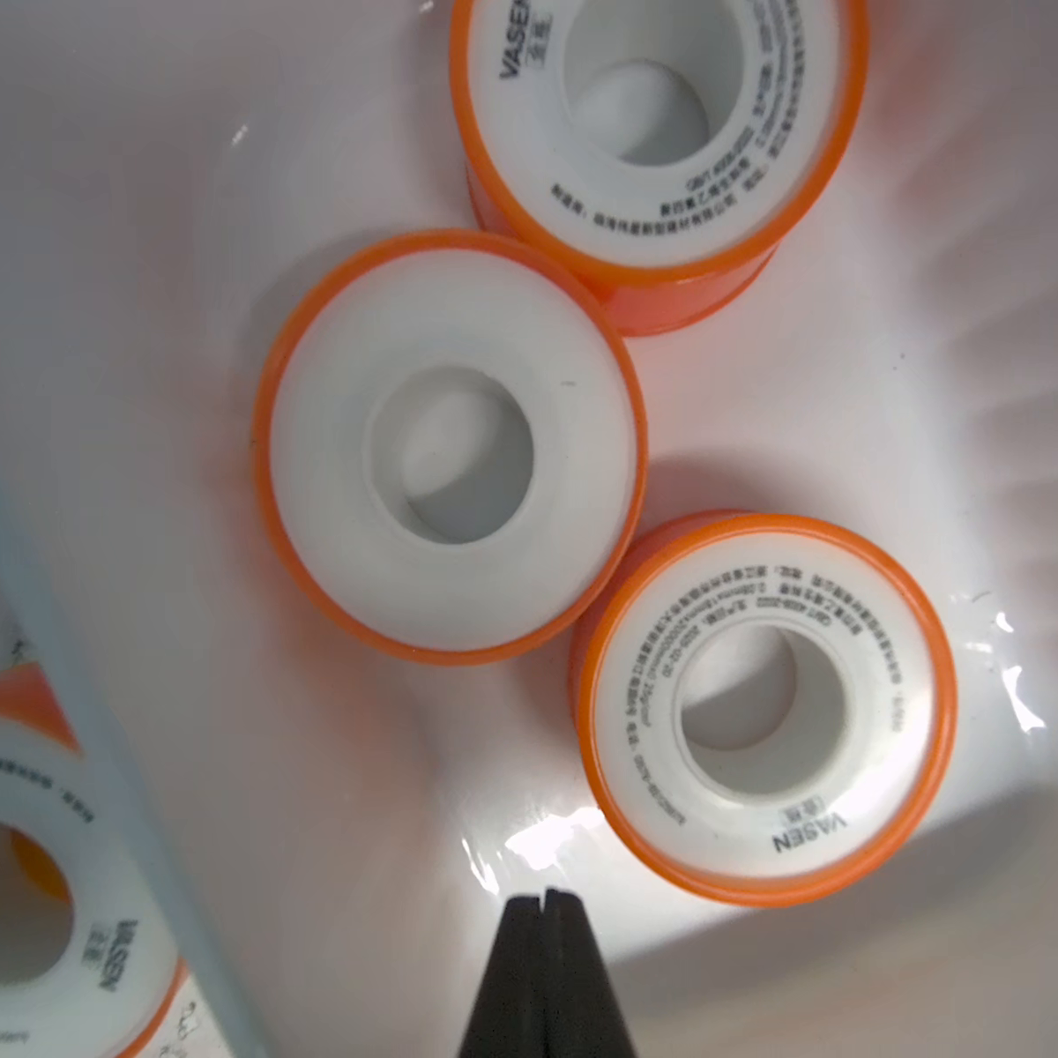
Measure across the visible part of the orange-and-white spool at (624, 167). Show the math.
True size: about 6.1 cm
Edges: (467, 167), (835, 167)
Size in pixels = 835 - 467 = 368 px
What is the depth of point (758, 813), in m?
0.111
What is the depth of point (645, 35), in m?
0.112
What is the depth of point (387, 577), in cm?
11.0
